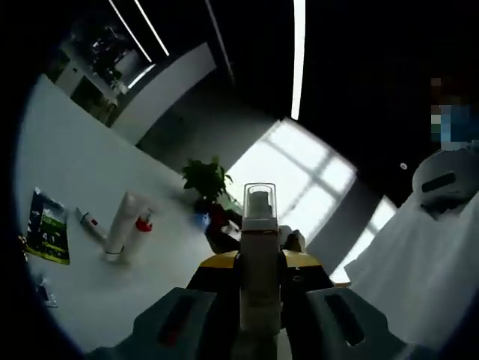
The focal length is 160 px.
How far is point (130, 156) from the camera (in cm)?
75.2
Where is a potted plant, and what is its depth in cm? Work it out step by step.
Position in the image: (205, 178)
Opposite edges: (196, 159), (216, 201)
Span in the image = √((216 − 196)² + (201 − 159)²) = 47 px
Physical span ≈ 31.9 cm
Distance = focal length × physical span / span in the image = 160 × 31.9 / 47 = 108.6 cm
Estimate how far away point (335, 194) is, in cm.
225.2
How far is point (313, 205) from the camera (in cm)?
225.7
